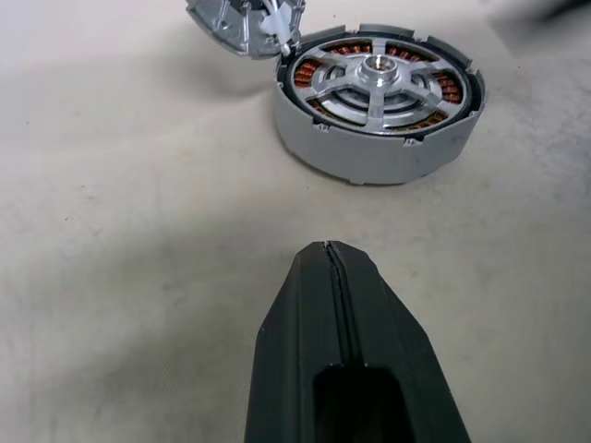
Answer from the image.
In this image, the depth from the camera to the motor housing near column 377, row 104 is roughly 145 millimeters.
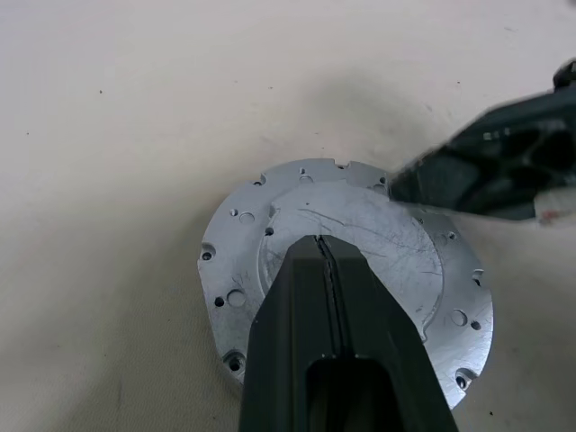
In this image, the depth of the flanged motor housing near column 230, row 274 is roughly 101 millimeters.
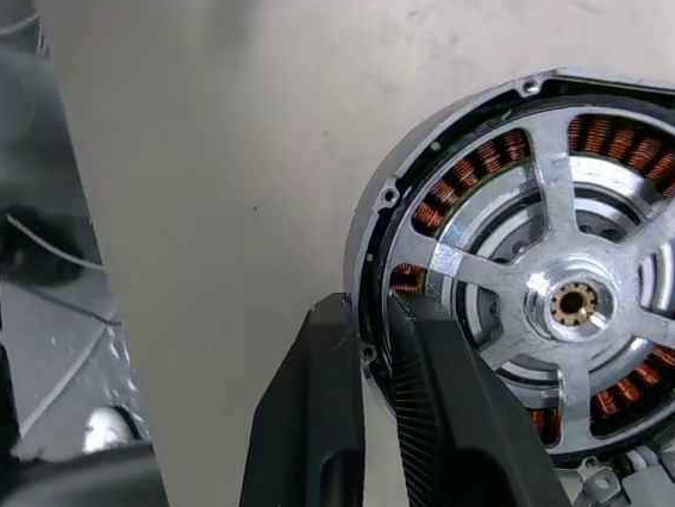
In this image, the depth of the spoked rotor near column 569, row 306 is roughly 93 millimeters.
